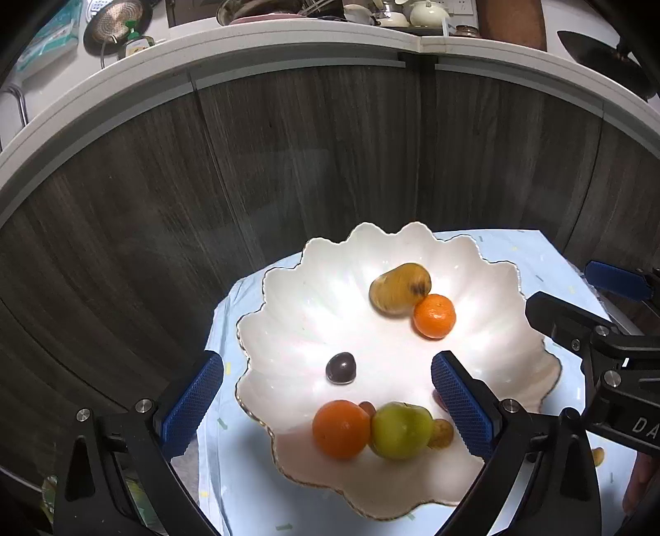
Input: Tell me if the spot at pixel x=403, y=150 is farther away than the spot at pixel x=239, y=322.
Output: Yep.
Input: Between the spot at pixel x=486, y=162 and the spot at pixel x=255, y=463, which is further from where the shot was taken?
Output: That's the spot at pixel x=486, y=162.
Input: Give the depth of the spot at pixel x=175, y=245 relative to the camera.
Output: Estimated at 29.6 cm.
Input: Q: distance between the spot at pixel x=416, y=454 and the spot at pixel x=255, y=463?
Output: Close to 13.5 cm.
Input: How far is the spot at pixel x=175, y=245 from the spot at pixel x=486, y=162?
Output: Estimated: 55.9 cm.
Input: Tell me how far it is between the spot at pixel x=403, y=150 and the spot at pixel x=429, y=421.
Output: Straight line: 50.8 cm.
Input: What's the distance to the spot at pixel x=429, y=421 from the camera position?
Output: It's roughly 15.4 cm from the lens.
Input: Give me the depth of the spot at pixel x=416, y=454.
Output: 14.9 cm, roughly.
